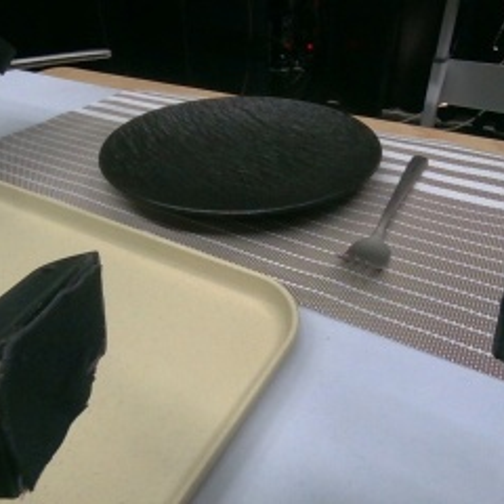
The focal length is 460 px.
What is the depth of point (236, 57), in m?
1.54
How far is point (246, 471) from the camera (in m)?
0.17
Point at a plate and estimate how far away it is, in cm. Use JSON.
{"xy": [240, 156], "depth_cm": 35.9}
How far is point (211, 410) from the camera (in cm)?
18.3
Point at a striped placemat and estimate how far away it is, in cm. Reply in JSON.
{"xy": [477, 215], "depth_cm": 29.9}
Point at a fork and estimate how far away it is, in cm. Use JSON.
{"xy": [366, 255], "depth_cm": 26.5}
